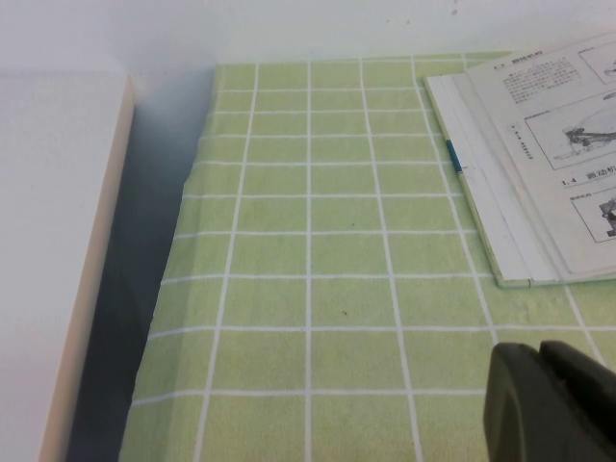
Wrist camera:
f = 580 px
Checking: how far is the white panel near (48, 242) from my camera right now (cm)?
About 39.5 centimetres.
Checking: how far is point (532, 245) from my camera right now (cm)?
About 37.0 centimetres.
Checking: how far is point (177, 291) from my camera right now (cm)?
About 35.6 centimetres.
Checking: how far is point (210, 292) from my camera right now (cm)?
About 35.5 centimetres.
